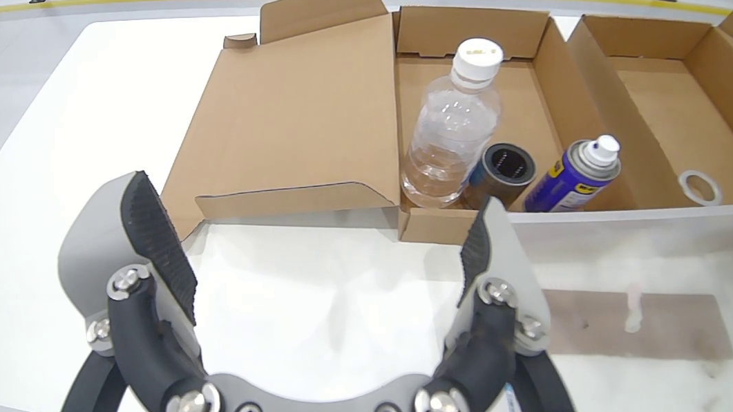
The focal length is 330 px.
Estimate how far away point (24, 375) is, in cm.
29.3
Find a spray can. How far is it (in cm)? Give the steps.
Position in the image: (587, 166)
Edges: (558, 161), (590, 198)
Apparent size = √((590 − 558)² + (198 − 161)²) = 49 px
Actual size ≈ 4.4 cm
Depth = focal length × actual size ÷ apparent size = 330 × 4.4 ÷ 49 = 29.6 cm
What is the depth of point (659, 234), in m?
0.279
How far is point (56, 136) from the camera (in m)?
0.450
